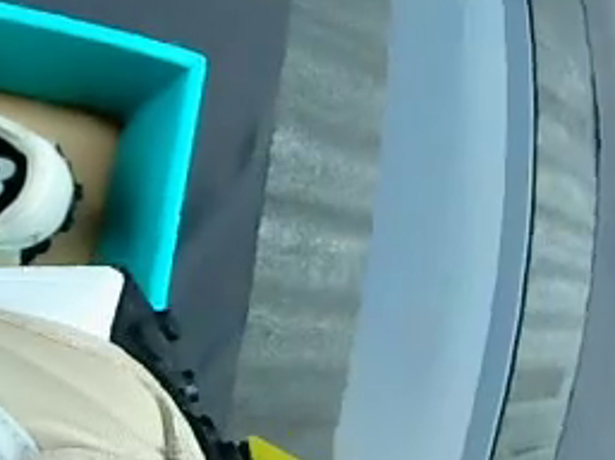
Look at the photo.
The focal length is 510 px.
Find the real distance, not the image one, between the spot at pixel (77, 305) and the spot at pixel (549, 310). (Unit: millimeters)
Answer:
About 736 mm.
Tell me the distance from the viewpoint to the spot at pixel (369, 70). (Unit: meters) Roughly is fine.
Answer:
0.49 m.
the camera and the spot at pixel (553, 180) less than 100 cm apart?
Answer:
yes
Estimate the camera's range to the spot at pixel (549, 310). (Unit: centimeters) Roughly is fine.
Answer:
Looks like 70 cm.
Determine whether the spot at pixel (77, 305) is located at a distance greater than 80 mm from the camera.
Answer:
yes
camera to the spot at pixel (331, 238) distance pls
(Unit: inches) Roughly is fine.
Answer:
It's about 18 in away.
